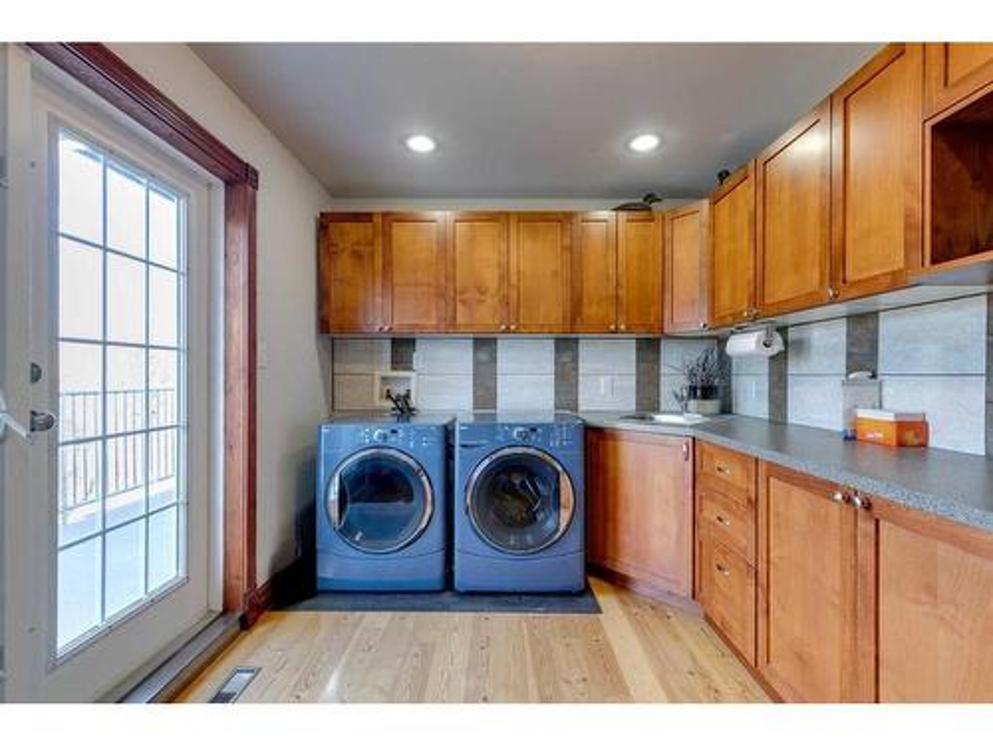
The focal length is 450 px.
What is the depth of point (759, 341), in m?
2.221
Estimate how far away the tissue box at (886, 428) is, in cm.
158.1
